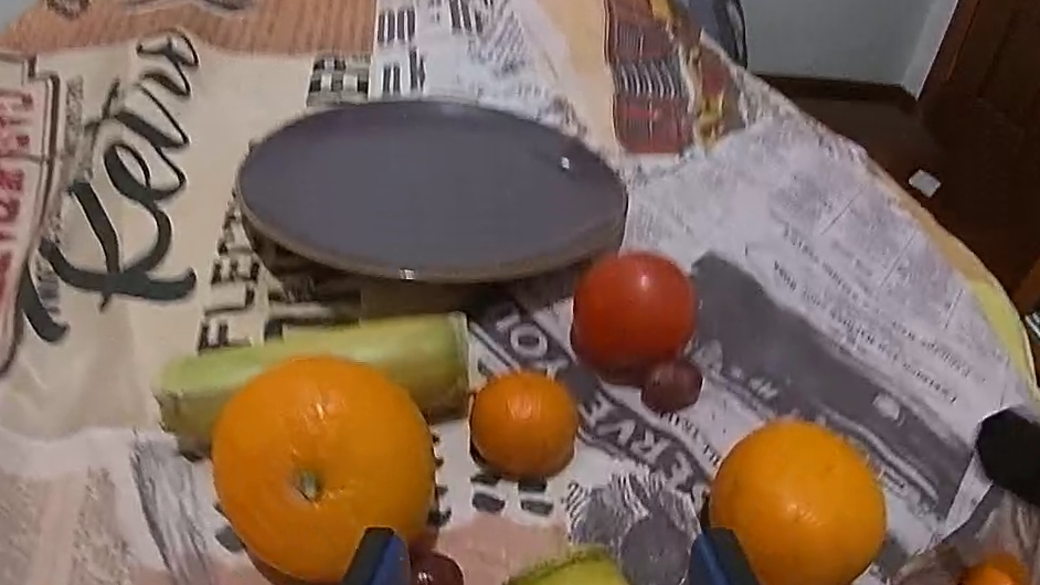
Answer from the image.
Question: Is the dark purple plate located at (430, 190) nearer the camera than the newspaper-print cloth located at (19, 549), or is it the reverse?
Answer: The newspaper-print cloth

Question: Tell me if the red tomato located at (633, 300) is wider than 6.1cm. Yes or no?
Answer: No

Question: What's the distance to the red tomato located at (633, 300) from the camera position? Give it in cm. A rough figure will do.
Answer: About 26cm

